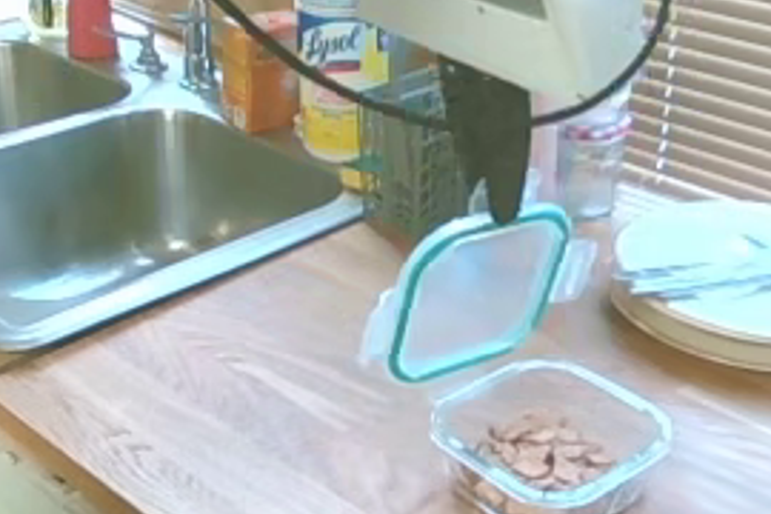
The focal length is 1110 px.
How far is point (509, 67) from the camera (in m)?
0.56
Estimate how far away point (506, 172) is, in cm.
62.6
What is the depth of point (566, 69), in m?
0.52
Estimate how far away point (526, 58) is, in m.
0.54
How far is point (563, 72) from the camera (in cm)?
52.4
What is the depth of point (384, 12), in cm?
62.9
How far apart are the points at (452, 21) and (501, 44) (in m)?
0.04
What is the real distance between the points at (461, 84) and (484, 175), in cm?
5.4
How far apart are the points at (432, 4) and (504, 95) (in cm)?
6.1
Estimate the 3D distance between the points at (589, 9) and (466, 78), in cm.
12.1
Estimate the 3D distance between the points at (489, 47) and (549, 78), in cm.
4.4
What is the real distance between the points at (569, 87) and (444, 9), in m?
0.10
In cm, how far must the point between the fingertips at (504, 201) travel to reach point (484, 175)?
2.5
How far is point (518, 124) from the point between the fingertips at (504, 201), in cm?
5.7
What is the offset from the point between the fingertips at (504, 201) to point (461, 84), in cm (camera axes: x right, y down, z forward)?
-2.6, -6.0, -4.0
